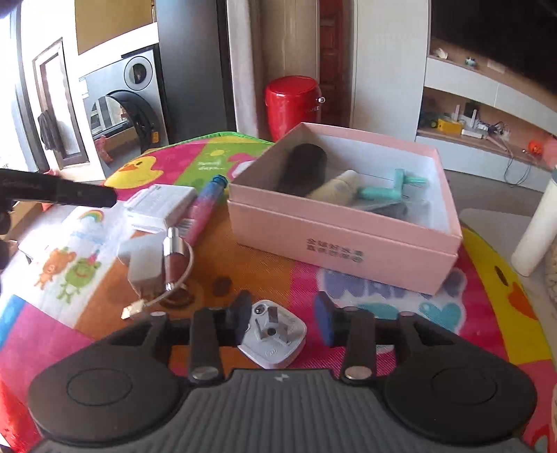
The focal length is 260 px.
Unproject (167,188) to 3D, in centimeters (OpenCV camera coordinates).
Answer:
(-14.7, -6.1, 30.8)

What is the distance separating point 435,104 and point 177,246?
6.679 ft

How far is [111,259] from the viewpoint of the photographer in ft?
0.809

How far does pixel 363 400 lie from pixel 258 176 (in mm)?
241

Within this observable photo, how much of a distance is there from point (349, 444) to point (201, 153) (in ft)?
1.555

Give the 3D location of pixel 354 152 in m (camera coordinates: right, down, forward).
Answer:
(0.103, -0.118, 0.342)

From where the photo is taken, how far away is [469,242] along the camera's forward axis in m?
0.254

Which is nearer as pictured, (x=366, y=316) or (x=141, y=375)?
(x=141, y=375)

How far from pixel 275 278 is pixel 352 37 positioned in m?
1.558

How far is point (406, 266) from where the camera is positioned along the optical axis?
0.193 meters

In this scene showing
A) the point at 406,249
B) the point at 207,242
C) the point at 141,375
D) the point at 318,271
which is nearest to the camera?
the point at 141,375

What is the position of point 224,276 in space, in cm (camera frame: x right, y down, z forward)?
(-5.2, 3.7, 23.0)

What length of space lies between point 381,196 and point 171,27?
1229 mm

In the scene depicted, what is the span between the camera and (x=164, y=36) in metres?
0.857

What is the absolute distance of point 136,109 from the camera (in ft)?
3.405

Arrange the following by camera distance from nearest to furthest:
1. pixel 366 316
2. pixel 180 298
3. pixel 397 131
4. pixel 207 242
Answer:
pixel 366 316 < pixel 180 298 < pixel 207 242 < pixel 397 131

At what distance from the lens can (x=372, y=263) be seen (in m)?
0.206

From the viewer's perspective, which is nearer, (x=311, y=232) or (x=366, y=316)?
(x=366, y=316)

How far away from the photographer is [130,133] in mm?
1121

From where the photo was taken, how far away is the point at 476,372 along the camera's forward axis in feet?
0.152

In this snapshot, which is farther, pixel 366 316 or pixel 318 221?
pixel 318 221

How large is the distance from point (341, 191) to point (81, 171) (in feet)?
6.493

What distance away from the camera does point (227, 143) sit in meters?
0.464
